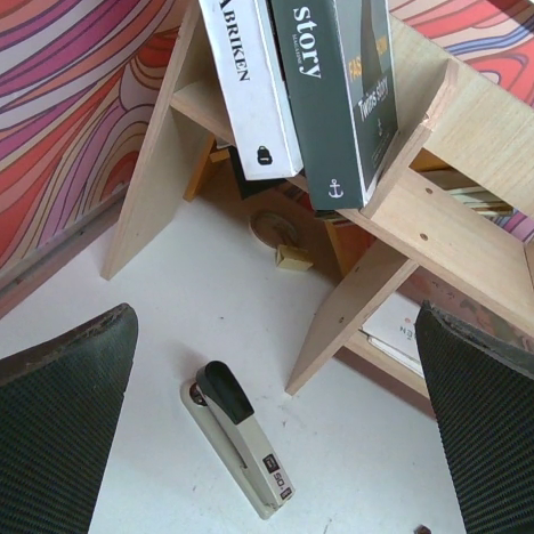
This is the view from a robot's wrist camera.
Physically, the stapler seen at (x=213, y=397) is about 14.3 cm in length.
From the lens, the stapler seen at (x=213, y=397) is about 42.6 cm away.
